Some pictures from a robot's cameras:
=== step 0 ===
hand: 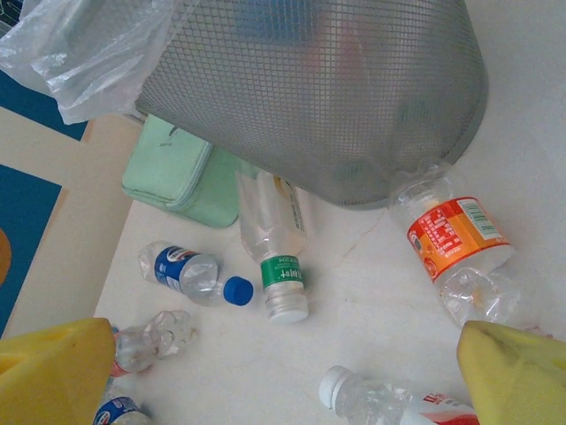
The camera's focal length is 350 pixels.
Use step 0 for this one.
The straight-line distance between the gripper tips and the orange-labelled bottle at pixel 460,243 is 17 cm.
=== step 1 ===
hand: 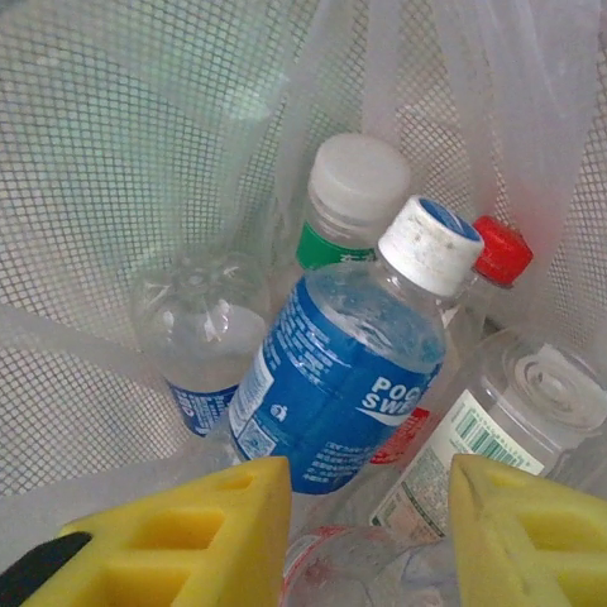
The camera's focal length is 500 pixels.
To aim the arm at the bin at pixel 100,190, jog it 10 cm left and 3 cm up.
